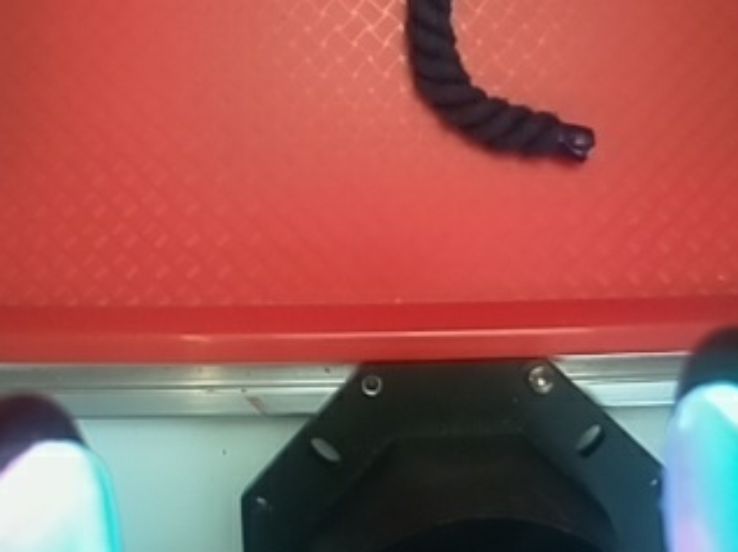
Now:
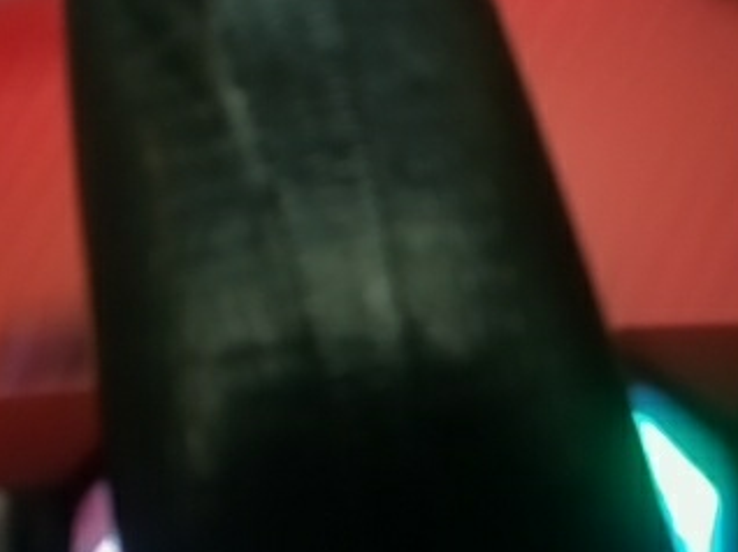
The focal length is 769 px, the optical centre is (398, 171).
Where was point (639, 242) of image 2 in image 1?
out of view
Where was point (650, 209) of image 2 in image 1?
out of view
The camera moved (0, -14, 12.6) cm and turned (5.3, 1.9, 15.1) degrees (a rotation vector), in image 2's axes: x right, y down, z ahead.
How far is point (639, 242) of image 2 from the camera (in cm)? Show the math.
Same point in image 1: out of view, so can't triangulate
Estimated depth: about 18.5 cm
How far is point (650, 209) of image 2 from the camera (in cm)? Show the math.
Same point in image 1: out of view, so can't triangulate
Estimated depth: about 18.6 cm
